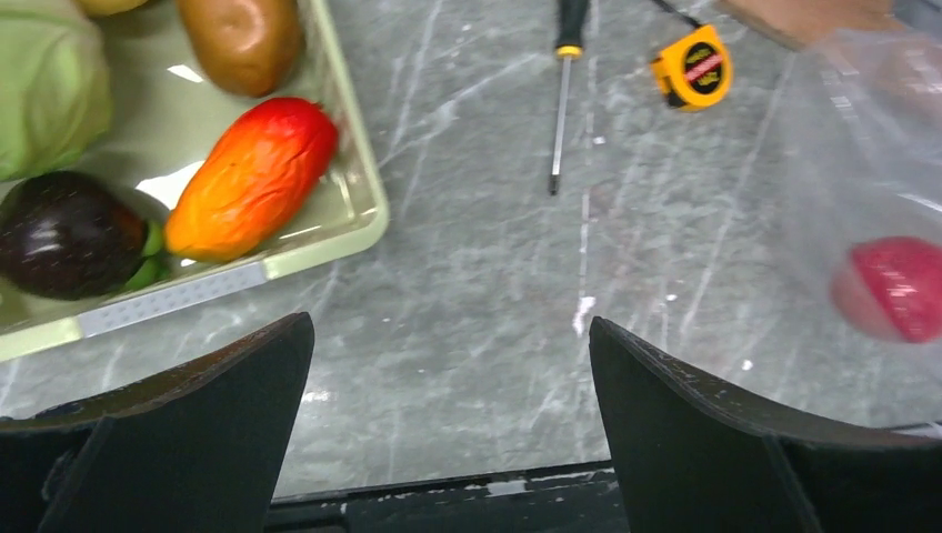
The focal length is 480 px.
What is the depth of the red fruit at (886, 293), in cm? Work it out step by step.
Real size ≈ 7.2 cm
Endpoints: (886, 238), (886, 339)
Size in the image = 339 − 238 = 101 px
Depth = focal length × real size / size in the image = 480 × 7.2 / 101 = 34.2 cm
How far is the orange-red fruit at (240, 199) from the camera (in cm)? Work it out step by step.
Real size ≈ 10.5 cm
Endpoints: (198, 260), (309, 102)
Size in the image = √((309 − 198)² + (260 − 102)²) = 193 px
Depth = focal length × real size / size in the image = 480 × 10.5 / 193 = 26.1 cm
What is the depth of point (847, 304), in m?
0.360
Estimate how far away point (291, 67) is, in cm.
27.0
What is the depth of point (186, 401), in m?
0.083
